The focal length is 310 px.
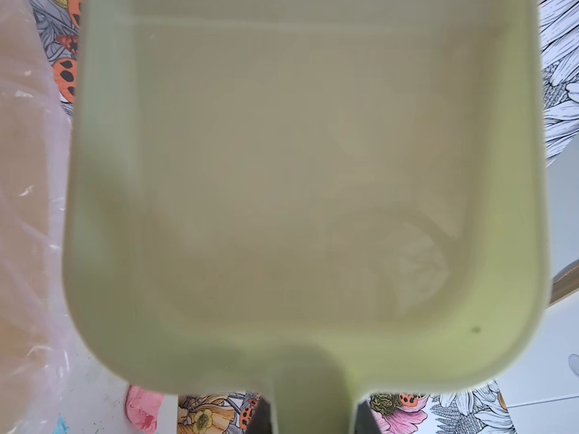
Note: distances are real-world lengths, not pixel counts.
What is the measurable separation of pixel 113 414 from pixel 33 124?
629 mm

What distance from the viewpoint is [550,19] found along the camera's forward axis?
0.379 metres

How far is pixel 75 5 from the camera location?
30.9cm

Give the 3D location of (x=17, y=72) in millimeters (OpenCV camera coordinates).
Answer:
(-111, -55, 141)

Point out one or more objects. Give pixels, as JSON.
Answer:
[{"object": "pale green dustpan", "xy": [301, 178]}]

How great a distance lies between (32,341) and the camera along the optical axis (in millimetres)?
121

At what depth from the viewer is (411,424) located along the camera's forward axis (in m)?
0.869

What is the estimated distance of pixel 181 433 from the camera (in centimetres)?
91.5

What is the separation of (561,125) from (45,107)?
71.2 centimetres

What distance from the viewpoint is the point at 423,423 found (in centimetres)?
86.8

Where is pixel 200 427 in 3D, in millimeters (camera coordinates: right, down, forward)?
(-256, 575, 920)

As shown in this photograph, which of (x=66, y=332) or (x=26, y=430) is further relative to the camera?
(x=66, y=332)

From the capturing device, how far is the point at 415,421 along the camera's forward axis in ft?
2.860

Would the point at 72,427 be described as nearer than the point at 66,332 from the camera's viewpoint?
No

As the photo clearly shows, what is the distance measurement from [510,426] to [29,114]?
1.190 metres

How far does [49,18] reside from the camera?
31.5 cm

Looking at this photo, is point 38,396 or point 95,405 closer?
point 38,396

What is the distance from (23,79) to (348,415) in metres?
0.173
